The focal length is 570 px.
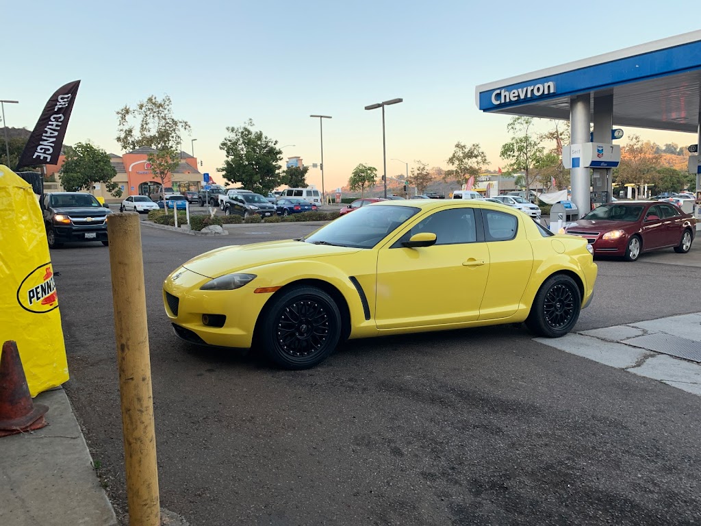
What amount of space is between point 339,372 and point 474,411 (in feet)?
4.25

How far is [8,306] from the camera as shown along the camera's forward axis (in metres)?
3.90

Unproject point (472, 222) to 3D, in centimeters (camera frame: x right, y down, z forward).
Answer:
(127, -42, 597)

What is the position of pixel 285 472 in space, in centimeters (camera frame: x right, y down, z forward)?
(-37, 118, 323)

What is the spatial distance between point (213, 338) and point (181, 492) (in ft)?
6.22

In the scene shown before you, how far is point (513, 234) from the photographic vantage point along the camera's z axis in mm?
6168

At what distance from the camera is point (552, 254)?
20.4 ft

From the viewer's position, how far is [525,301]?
20.0 ft

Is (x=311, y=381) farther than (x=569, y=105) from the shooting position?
No

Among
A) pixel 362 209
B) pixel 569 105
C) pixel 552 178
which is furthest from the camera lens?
pixel 552 178

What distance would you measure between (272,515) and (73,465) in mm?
1223

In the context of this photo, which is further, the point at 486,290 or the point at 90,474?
the point at 486,290

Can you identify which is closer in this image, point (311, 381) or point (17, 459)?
point (17, 459)

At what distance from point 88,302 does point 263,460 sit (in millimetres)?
5601

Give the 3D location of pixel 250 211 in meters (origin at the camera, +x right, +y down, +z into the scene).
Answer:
(-6.10, -3.10, 34.91)

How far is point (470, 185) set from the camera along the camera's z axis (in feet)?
200

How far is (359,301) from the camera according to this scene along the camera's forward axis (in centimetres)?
514

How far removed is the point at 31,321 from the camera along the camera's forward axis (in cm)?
405

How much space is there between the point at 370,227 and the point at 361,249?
0.54 metres

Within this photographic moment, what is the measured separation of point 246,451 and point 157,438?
0.60m

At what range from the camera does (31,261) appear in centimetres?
405

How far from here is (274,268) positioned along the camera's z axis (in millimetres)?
4875

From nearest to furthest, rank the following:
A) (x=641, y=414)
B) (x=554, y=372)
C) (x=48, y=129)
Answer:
(x=641, y=414) → (x=554, y=372) → (x=48, y=129)
